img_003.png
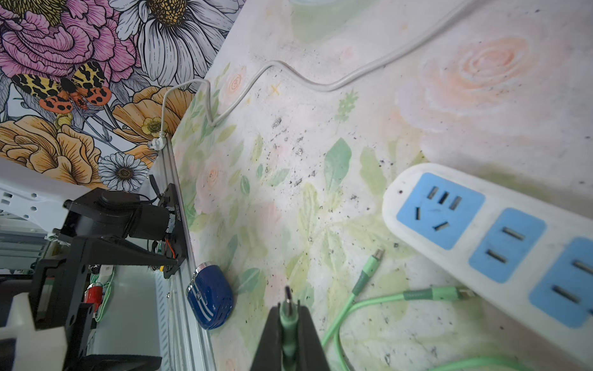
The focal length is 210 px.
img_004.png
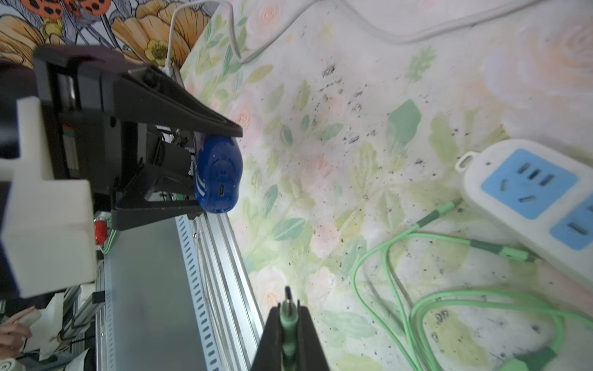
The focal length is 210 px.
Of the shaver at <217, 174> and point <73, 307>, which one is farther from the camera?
point <73, 307>

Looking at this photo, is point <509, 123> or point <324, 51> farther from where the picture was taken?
point <324, 51>

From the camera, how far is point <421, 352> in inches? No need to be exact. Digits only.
7

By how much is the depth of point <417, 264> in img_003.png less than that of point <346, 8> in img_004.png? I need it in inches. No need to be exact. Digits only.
5

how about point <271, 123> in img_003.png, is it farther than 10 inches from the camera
Yes.

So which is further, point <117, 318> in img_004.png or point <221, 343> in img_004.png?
point <117, 318> in img_004.png

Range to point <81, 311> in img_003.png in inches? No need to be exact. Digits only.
8

